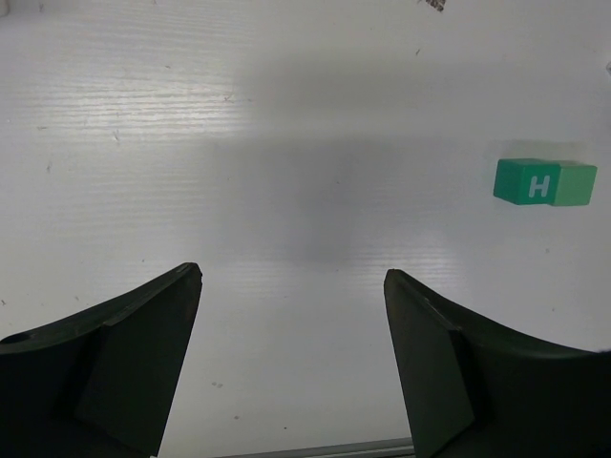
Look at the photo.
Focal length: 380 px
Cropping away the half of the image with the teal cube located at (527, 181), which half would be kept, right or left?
Left
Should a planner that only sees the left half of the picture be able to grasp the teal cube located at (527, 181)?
No
